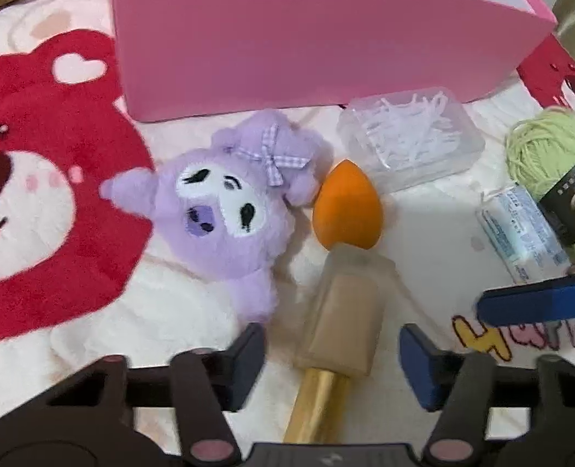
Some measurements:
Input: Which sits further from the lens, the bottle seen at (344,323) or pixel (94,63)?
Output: Pixel (94,63)
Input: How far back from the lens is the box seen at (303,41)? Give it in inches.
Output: 8.0 in
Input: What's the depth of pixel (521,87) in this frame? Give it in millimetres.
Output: 332 mm
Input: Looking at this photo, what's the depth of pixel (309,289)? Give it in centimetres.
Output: 21.7 cm
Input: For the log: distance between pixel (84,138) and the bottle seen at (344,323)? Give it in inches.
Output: 7.3 in
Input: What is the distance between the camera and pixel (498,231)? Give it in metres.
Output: 0.246 m
